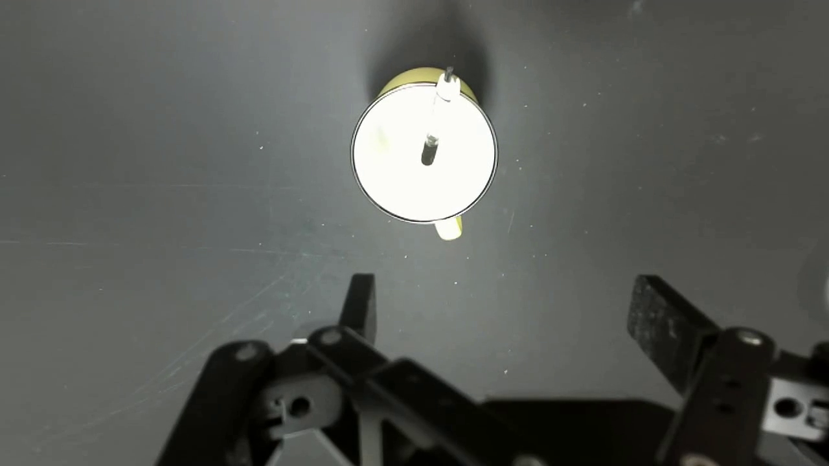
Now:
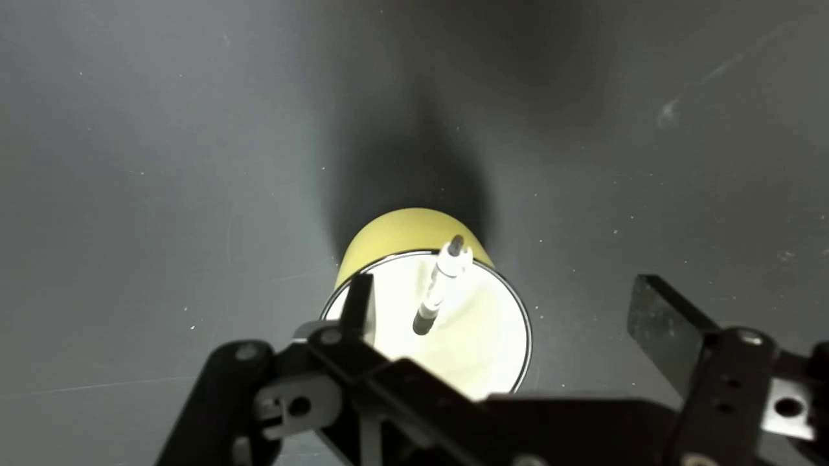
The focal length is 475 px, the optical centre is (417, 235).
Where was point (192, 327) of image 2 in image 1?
[260, 146]
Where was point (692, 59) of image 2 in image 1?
out of view
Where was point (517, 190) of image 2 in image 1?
[512, 61]
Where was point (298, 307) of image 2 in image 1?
[339, 138]
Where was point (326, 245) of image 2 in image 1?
[363, 91]
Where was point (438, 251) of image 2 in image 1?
[438, 81]
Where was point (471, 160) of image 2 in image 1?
[479, 32]
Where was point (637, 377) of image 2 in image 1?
[590, 225]
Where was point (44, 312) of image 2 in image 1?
[158, 121]
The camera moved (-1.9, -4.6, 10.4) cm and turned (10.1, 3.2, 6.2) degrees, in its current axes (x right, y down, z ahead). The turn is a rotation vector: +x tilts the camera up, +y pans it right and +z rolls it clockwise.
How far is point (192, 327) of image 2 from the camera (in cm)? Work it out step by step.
Match in image 1: (260, 146)
Lens distortion: small
With the camera's turn undone = (260, 146) rotated by (-10.1, -3.2, -6.2) degrees = (228, 249)
Disparity in y = 249 - 327 = -78 px
Pixels from centre = 249 - 235 = 14 px
Depth = (focal length * move down - pixels from centre * move ahead) / disparity = (475 * (-4.6) - 14 * 10.4) / (-78) = (-2185 - 145.6) / (-78) = -2330.6 / (-78) = 29.9 cm
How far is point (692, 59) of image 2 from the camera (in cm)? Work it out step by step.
Match in image 1: out of view, so can't triangulate
Depth ≈ 25.9 cm
